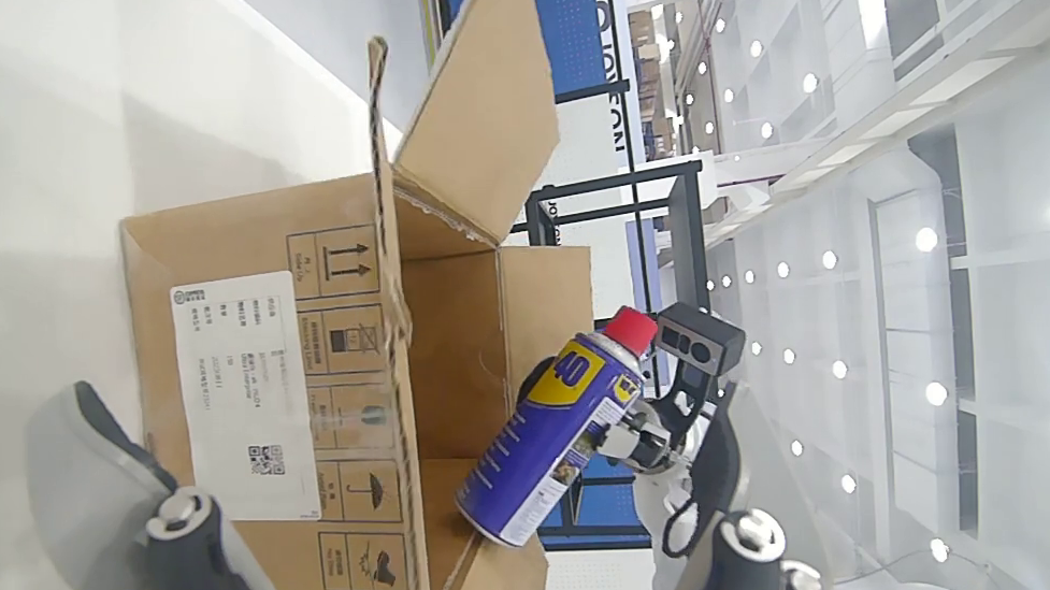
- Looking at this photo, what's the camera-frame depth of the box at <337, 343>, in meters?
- 0.246 meters.
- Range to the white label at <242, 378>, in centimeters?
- 26.2 centimeters.
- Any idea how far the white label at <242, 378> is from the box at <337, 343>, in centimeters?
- 5.9 centimeters.
